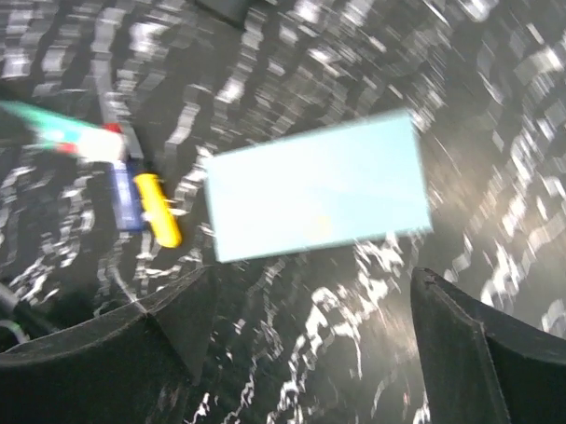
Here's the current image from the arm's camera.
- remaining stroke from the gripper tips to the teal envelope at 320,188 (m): 0.201
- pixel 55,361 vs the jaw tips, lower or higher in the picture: lower
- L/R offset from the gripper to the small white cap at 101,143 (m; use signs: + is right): -0.118
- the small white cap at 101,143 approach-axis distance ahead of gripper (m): 0.096
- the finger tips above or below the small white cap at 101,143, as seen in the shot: below
